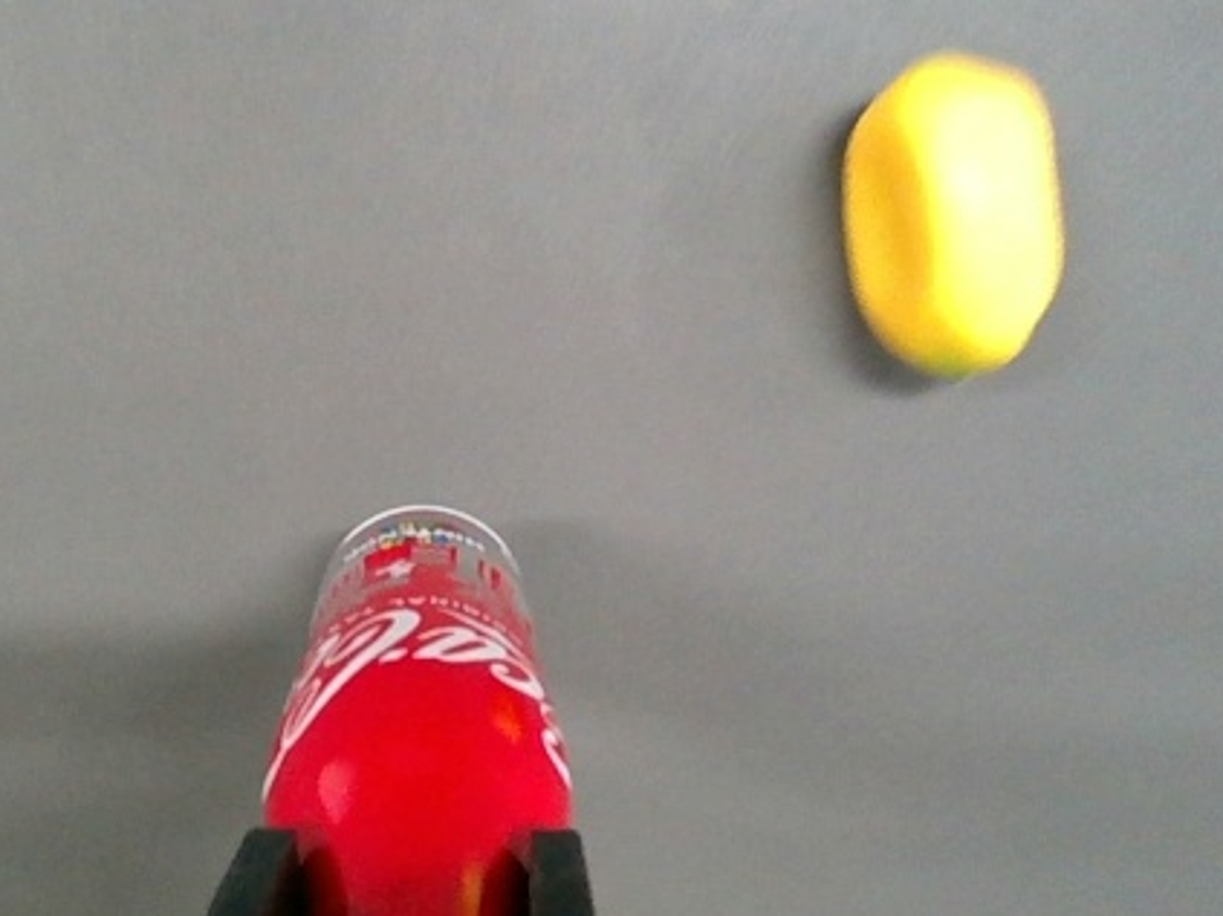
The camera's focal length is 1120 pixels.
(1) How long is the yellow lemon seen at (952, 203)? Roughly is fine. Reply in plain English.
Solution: close to 85 mm
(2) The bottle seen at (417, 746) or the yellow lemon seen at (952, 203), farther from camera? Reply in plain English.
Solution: It's the yellow lemon.
